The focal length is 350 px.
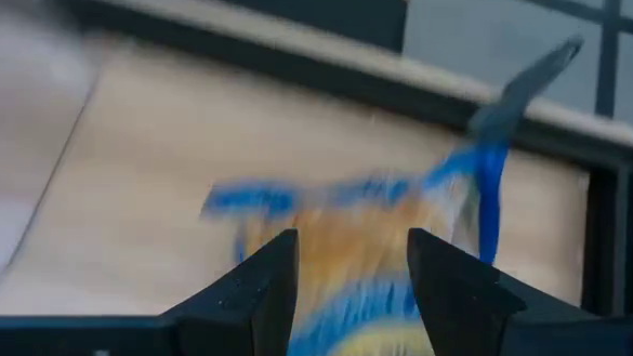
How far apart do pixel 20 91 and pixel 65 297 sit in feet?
0.408

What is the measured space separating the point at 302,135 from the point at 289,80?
0.037 metres

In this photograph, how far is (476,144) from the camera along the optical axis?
0.644 ft

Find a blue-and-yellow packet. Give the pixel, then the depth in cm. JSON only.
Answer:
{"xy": [359, 256], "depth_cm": 15.7}

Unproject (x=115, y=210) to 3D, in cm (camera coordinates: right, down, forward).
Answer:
(-11.2, 1.8, 19.6)

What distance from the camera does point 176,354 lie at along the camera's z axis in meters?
0.035

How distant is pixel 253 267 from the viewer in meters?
0.076

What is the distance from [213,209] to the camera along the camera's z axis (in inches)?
7.81

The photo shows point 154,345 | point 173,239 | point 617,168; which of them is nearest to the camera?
point 154,345

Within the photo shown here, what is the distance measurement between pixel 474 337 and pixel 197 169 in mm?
172

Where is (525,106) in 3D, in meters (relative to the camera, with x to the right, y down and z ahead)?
(0.126, -0.043, 0.206)

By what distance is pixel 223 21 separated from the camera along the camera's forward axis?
0.221 meters

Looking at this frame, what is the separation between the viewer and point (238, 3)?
0.232 meters

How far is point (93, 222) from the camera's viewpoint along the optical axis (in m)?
0.194

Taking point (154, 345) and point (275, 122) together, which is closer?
point (154, 345)

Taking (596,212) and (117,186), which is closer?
(117,186)

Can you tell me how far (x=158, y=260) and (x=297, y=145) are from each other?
100 millimetres

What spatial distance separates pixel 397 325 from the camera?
15.2cm
